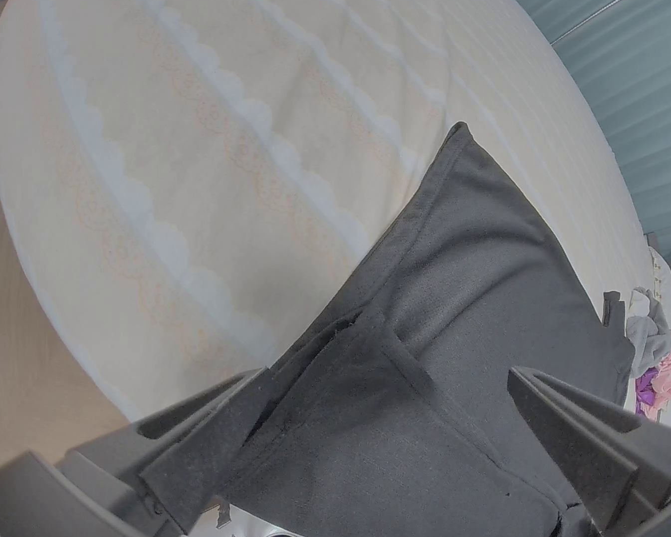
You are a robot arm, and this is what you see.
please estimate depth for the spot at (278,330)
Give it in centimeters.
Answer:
12.8
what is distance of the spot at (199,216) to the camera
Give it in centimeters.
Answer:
12.0
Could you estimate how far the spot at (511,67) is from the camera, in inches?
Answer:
11.7
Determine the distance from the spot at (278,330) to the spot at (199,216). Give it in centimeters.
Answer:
6.6
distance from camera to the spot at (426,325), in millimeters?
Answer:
153
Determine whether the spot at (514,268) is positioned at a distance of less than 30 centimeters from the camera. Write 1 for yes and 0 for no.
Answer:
1
